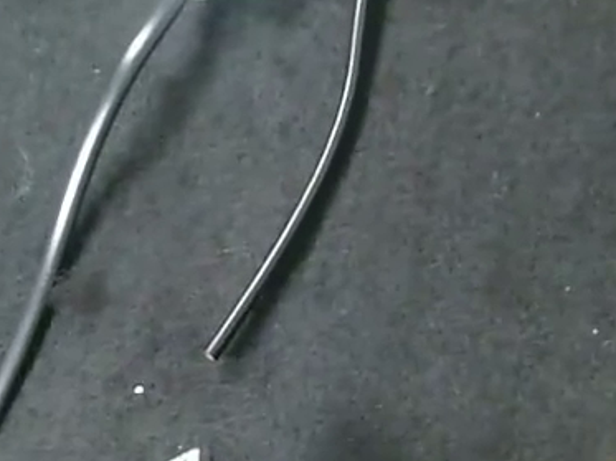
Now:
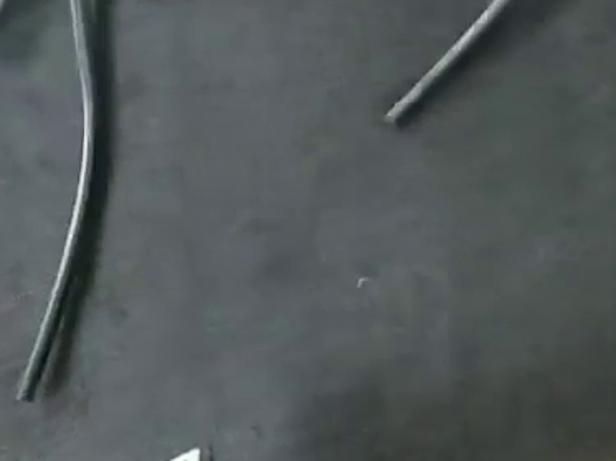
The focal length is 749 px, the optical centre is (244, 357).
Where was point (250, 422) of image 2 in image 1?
[436, 441]
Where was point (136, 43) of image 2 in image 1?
[408, 38]
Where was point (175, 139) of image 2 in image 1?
[426, 141]
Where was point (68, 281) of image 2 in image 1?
[278, 253]
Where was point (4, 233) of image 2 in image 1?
[222, 190]
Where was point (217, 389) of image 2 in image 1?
[408, 399]
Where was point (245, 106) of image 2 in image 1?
[508, 127]
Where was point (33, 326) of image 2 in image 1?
[229, 288]
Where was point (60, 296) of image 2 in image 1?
[267, 265]
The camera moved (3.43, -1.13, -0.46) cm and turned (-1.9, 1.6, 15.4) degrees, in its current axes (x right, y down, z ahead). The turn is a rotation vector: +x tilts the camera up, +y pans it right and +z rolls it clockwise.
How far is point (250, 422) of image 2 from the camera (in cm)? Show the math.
Match in image 1: (436, 441)
Lens distortion: small
With the camera's turn undone = (436, 441) rotated by (1.9, -1.6, -15.4) degrees = (426, 365)
Disparity in x = 426 − 250 = 176 px
Pixels from centre = 426 − 244 = 182 px
Depth = (focal length × move right − pixels from centre × move ahead) / disparity = (749 × 3.43 − 182 × (-0.46)) / 176 = (2569.07 − (-83.72)) / 176 = 2652.79 / 176 = 15.1 cm
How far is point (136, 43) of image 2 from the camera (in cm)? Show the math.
Match in image 1: (408, 38)
Lens distortion: small
With the camera's turn undone = (408, 38) rotated by (1.9, -1.6, -15.4) degrees = (294, -20)
Disparity in x = 294 − 136 = 158 px
Pixels from centre = 294 − 244 = 50 px
Depth = (focal length × move right − pixels from centre × move ahead) / disparity = (749 × 3.43 − 50 × (-0.46)) / 158 = (2569.07 − (-23)) / 158 = 2592.07 / 158 = 16.4 cm
